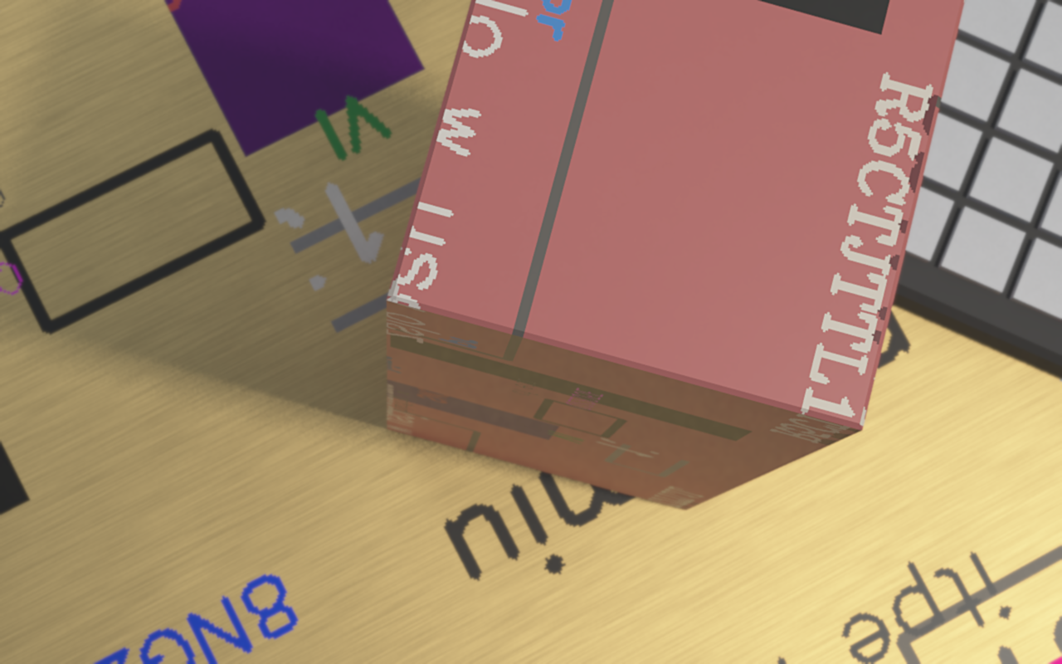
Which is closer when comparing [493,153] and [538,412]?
[493,153]

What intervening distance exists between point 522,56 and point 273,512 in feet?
0.662

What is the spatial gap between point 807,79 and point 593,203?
0.039m

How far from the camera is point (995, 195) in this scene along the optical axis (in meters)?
0.492

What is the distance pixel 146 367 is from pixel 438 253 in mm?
199

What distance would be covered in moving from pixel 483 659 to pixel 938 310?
139 mm

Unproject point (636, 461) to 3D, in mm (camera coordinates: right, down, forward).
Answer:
(22, 27, 421)

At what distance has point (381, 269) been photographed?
496 millimetres

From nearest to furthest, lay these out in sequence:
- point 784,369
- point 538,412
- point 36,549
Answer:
point 784,369 < point 538,412 < point 36,549

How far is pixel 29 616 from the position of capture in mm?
478

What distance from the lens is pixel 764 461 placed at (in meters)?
0.371

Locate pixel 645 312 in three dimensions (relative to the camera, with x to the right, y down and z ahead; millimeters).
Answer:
(17, -3, 308)

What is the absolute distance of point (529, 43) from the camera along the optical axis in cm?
31.3

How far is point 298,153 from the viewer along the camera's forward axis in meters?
0.499

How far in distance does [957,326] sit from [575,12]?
0.213 meters

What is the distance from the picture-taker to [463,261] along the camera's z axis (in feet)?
1.009

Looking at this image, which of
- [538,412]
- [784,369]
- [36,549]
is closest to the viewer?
[784,369]

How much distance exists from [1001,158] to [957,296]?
3.6 cm

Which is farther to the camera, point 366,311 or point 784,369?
point 366,311

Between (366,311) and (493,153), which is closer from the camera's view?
(493,153)

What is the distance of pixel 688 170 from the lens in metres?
0.312

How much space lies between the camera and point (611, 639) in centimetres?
48.6

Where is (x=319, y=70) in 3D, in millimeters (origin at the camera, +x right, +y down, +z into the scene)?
(-53, -65, 503)
